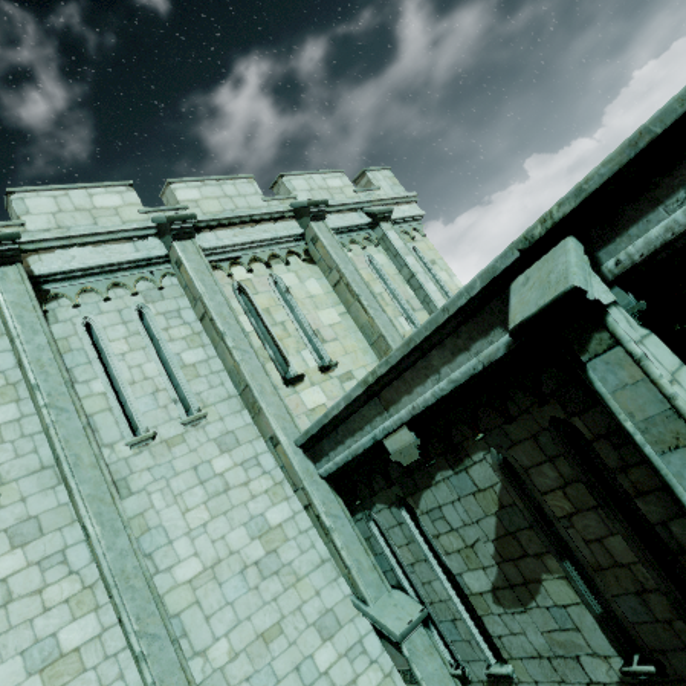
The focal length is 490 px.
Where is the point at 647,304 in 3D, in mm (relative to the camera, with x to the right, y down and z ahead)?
(2545, -335, 4294)

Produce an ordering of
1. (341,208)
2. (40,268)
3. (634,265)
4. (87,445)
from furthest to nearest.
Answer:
(341,208) → (40,268) → (87,445) → (634,265)

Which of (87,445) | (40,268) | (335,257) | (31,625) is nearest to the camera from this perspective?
(31,625)

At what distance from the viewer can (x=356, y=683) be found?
7.35 meters

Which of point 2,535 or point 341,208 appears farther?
point 341,208

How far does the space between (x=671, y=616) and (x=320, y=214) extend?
9850 mm

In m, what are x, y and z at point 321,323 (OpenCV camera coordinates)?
(-0.54, -0.48, 11.18)

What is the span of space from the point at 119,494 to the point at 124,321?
3142mm

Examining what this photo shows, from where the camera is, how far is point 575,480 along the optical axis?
5432mm

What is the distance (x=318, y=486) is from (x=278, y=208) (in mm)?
6862

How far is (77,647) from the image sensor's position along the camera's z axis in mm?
6080

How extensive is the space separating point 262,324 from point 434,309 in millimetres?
4929

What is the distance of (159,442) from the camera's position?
26.3ft

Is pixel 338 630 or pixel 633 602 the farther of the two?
pixel 338 630

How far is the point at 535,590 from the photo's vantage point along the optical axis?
6184 millimetres

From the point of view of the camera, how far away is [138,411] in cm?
806

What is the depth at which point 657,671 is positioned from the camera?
5226 millimetres

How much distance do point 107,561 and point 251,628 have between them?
2.29 m

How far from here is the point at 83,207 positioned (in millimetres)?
9334

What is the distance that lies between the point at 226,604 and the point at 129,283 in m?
5.89

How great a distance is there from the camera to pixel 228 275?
10.5 metres

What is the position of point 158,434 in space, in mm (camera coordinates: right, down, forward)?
(-3120, 1516, 8044)

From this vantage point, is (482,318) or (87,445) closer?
(482,318)
